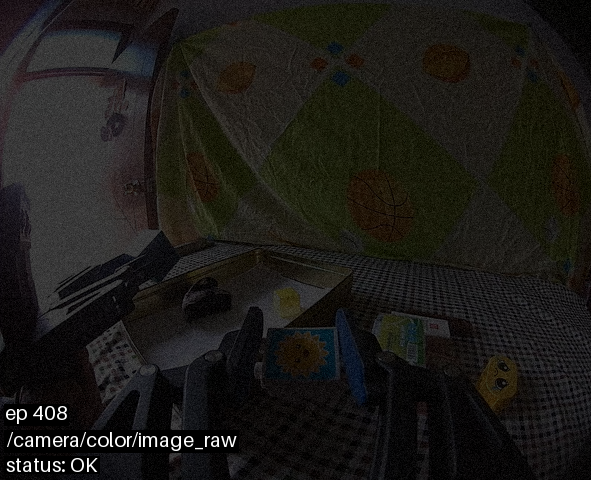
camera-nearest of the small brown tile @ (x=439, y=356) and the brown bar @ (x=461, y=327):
The small brown tile
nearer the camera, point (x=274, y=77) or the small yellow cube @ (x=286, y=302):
The small yellow cube @ (x=286, y=302)
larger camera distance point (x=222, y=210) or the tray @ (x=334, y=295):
Point (x=222, y=210)
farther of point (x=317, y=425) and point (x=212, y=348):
Point (x=212, y=348)
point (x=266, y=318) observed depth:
29 cm
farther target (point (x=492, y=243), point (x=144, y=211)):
Point (x=144, y=211)
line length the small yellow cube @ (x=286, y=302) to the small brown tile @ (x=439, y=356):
19 cm
